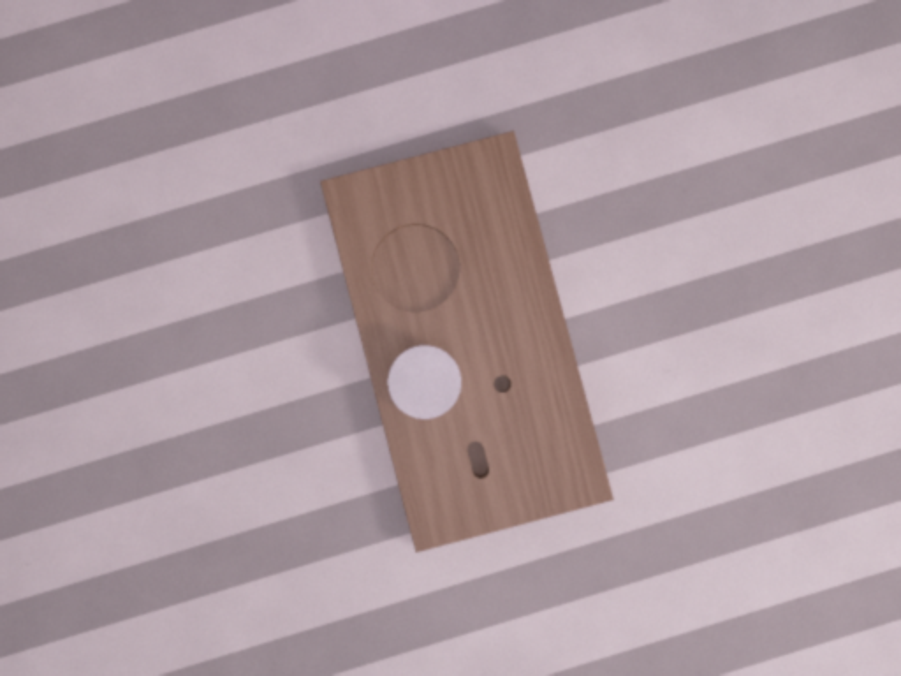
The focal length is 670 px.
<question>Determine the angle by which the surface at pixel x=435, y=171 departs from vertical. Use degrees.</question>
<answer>90°.</answer>
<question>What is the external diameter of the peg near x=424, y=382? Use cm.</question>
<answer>3 cm.</answer>
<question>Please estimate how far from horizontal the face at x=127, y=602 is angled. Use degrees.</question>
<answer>0°.</answer>
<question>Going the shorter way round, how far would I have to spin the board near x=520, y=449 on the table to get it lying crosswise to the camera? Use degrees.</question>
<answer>75°.</answer>
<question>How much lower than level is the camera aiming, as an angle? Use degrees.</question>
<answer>88°.</answer>
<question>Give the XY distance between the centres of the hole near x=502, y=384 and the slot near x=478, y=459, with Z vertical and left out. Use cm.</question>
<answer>4 cm.</answer>
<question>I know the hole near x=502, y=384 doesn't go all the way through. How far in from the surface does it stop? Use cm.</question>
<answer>1 cm.</answer>
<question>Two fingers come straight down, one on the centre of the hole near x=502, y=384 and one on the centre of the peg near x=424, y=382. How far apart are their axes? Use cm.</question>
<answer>4 cm.</answer>
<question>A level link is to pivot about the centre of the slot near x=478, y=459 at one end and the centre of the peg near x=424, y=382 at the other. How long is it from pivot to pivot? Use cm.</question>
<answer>4 cm.</answer>
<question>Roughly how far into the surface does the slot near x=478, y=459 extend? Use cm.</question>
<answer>1 cm.</answer>
